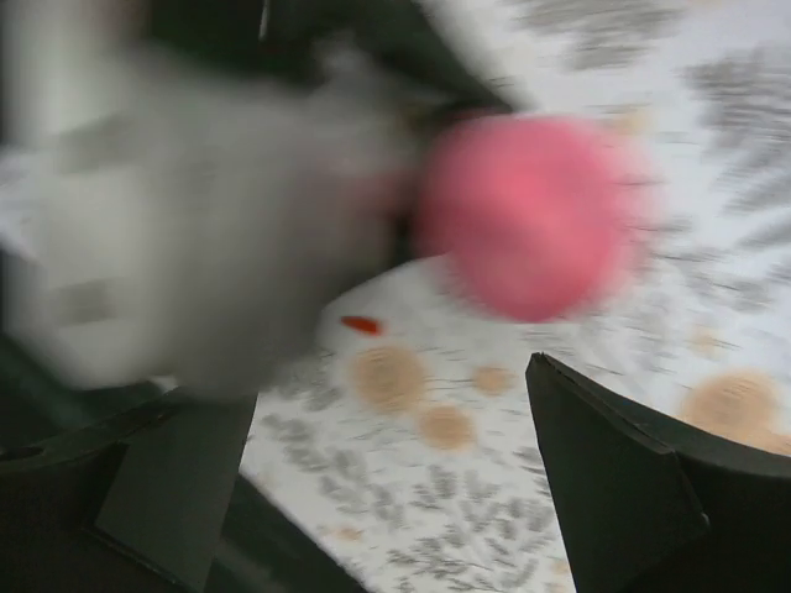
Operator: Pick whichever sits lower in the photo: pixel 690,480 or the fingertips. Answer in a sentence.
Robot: Pixel 690,480 is lower in the photo.
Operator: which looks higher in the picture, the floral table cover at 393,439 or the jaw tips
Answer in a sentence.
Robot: The jaw tips are higher in the picture.
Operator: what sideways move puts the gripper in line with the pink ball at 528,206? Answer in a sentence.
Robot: In the left-right direction, the pink ball at 528,206 is displaced from the claw by 26 millimeters right.
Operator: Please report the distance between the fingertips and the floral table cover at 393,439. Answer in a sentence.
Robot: From the end effector fingertips to the floral table cover at 393,439 it is 133 millimeters.
